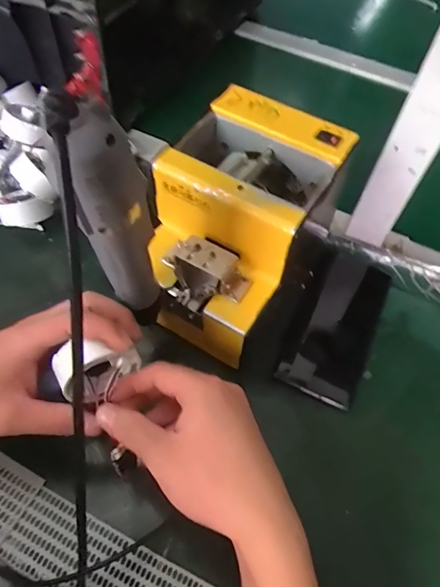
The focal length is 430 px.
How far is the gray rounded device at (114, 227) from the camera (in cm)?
27.4
